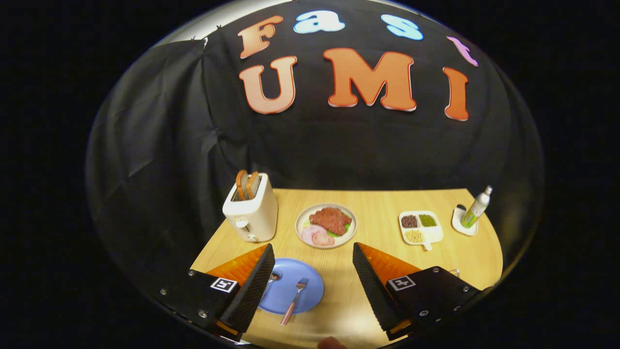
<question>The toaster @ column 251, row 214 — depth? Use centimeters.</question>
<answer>roughly 39.7cm</answer>
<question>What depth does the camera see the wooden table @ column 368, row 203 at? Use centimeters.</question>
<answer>roughly 61.6cm</answer>
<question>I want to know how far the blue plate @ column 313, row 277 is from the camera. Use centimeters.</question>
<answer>roughly 33.3cm</answer>
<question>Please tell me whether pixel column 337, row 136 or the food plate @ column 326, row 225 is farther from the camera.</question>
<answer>pixel column 337, row 136</answer>
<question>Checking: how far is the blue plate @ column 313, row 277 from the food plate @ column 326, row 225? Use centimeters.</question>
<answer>roughly 21.1cm</answer>
